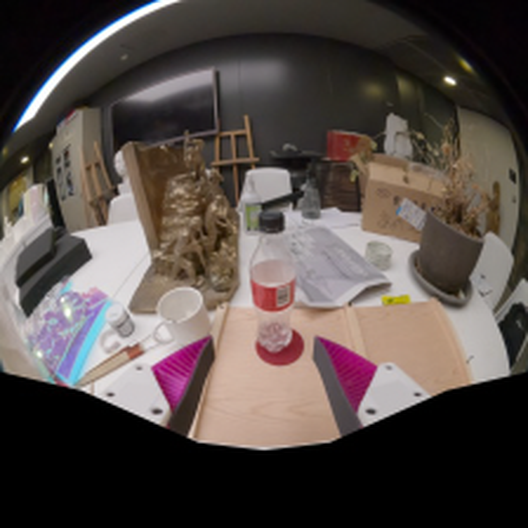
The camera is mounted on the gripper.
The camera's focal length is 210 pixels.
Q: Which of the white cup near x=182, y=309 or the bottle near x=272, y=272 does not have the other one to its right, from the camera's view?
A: the bottle
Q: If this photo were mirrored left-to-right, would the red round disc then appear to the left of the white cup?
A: yes
